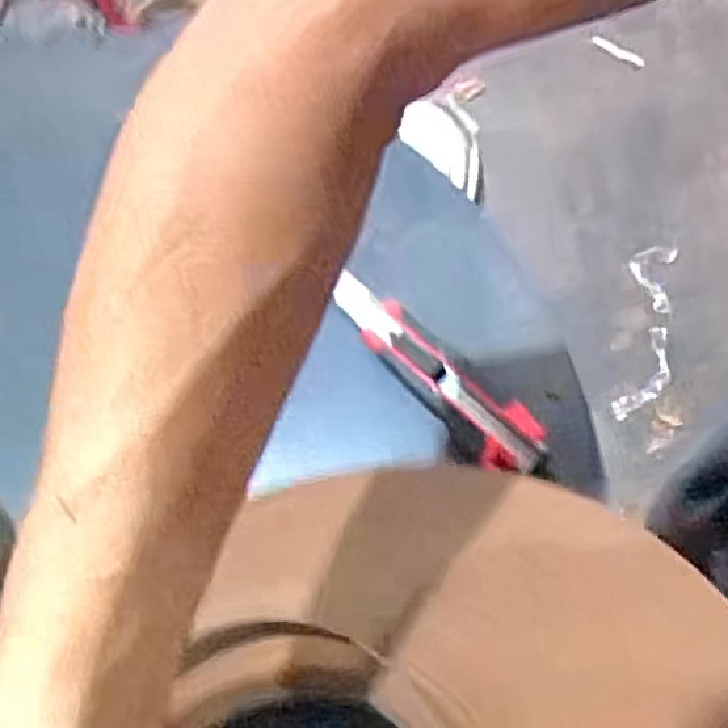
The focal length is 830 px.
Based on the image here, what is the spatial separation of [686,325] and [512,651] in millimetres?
1399

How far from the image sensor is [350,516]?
37.5cm

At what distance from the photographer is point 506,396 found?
453 mm

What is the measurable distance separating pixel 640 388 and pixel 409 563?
1.256m

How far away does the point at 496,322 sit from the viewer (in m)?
1.858

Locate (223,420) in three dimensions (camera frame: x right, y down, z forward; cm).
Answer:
(-3.5, 1.5, 22.1)

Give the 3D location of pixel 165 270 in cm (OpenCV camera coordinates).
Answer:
(-4.5, -2.1, 20.8)

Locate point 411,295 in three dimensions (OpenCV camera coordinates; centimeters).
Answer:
(10.3, -13.6, 174.4)

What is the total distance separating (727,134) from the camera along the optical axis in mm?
1620

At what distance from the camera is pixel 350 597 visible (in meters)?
0.342

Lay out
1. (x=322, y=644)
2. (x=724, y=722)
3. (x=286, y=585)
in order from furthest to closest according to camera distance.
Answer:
1. (x=286, y=585)
2. (x=322, y=644)
3. (x=724, y=722)

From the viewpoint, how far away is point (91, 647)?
196 mm

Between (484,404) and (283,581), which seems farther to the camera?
(484,404)

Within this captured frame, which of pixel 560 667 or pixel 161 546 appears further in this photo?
pixel 560 667

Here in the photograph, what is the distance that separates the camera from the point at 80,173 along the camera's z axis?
61.1 cm

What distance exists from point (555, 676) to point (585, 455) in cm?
16.9

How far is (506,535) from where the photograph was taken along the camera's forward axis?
330 millimetres

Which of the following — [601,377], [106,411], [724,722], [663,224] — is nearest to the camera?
[106,411]

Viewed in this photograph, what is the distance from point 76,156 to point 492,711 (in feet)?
1.589

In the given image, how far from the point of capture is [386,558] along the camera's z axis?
351 mm

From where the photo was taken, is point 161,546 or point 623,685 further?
point 623,685

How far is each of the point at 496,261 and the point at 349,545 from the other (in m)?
1.435

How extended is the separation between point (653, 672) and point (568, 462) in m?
0.173
